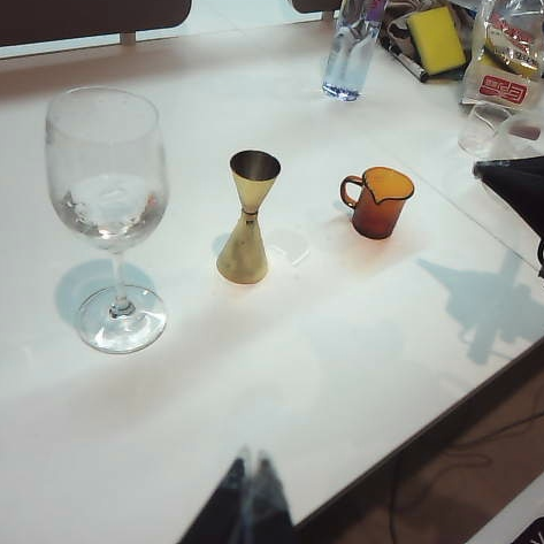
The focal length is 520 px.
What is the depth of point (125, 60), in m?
0.765
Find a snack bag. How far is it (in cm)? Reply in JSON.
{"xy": [507, 46], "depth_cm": 83.7}
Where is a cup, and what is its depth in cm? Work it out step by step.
Pixel: (388, 188)
Edges: (355, 228), (388, 168)
Apparent span = sqrt((388 - 355)**2 + (228 - 168)**2) = 68 px
Physical span ~ 7.8 cm
Distance from the camera = focal length * physical span / apparent span = 520 * 7.8 / 68 = 59.6 cm
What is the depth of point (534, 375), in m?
1.366
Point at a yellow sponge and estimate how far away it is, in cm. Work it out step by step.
Pixel: (431, 27)
Edges: (415, 46), (457, 33)
Apparent span = sqrt((457 - 415)**2 + (46 - 33)**2) = 44 px
Physical span ~ 7.6 cm
Distance from the camera = focal length * physical span / apparent span = 520 * 7.6 / 44 = 89.8 cm
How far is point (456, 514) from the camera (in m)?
1.072
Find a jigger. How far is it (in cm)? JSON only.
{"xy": [254, 169], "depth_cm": 45.2}
